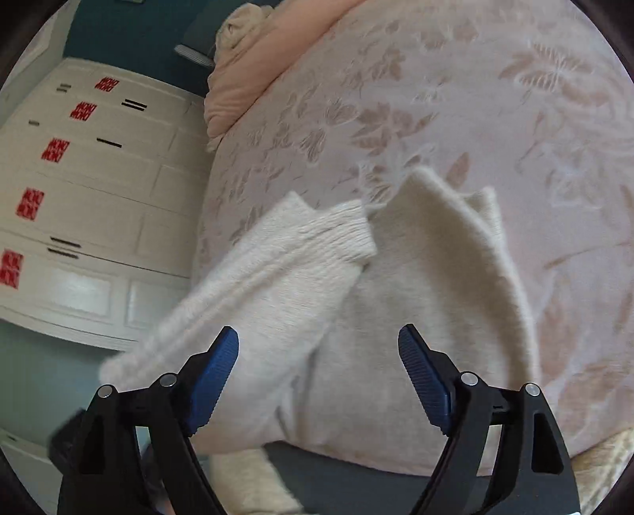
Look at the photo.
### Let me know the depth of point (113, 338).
The depth is 857 mm.

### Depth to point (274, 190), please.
That's 459 mm.

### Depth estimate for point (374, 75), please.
I'd say 323 mm.

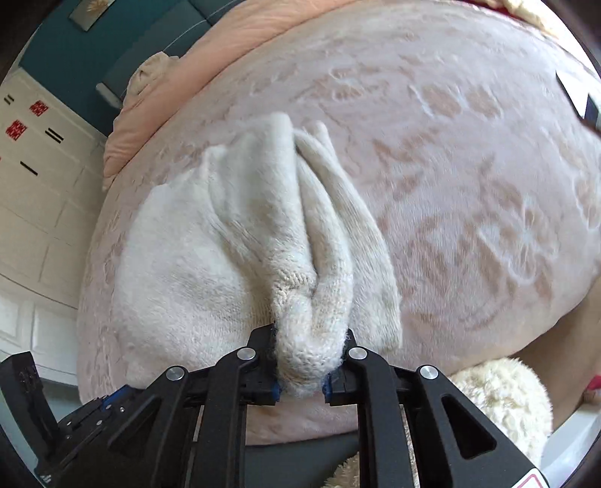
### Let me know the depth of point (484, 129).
The depth is 147 mm.

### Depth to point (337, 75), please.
That's 288 mm.

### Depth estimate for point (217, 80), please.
I'd say 647 mm.

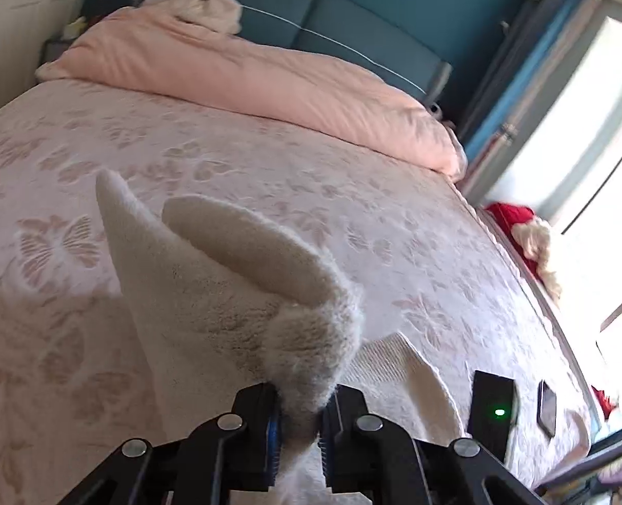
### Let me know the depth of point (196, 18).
The depth is 990 mm.

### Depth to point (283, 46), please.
That's 1472 mm.

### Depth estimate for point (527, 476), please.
I'd say 362 mm.

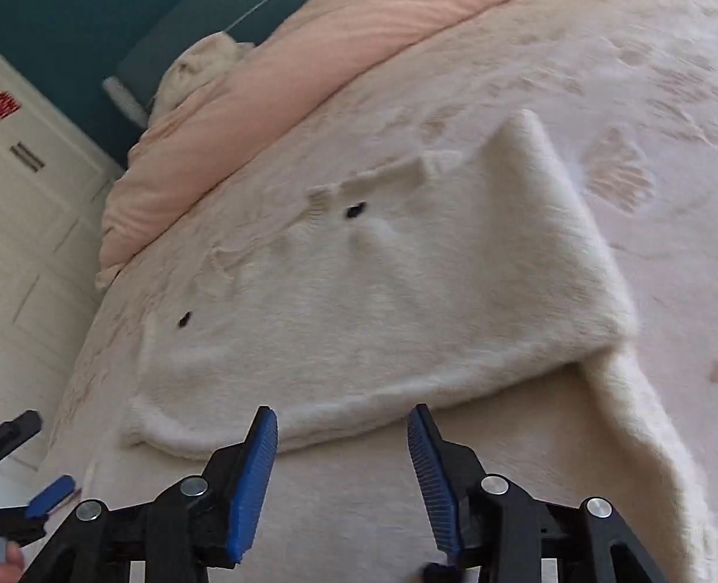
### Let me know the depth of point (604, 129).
The depth is 211 mm.

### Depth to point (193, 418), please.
That's 252 mm.

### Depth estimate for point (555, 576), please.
I'd say 87 mm.

